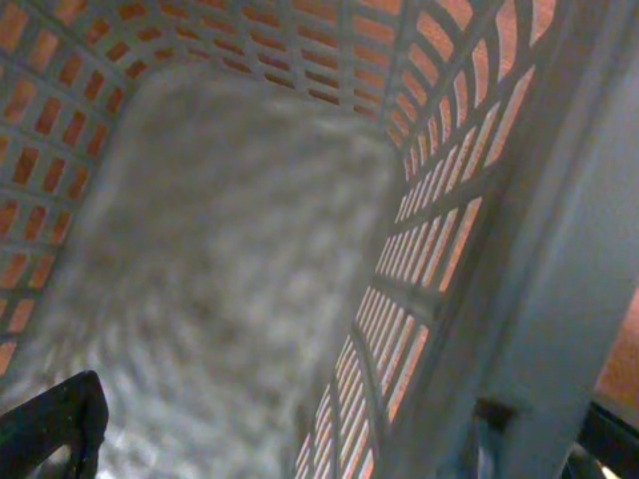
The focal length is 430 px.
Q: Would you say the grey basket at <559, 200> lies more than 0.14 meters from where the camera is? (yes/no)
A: No.
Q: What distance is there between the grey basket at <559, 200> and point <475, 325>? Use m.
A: About 0.025 meters.
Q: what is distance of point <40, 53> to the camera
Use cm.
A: About 23.1 centimeters.
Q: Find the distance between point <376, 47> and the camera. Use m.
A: About 0.215 meters.
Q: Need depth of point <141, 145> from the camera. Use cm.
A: About 29.8 centimeters.
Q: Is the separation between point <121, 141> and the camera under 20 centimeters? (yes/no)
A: No.
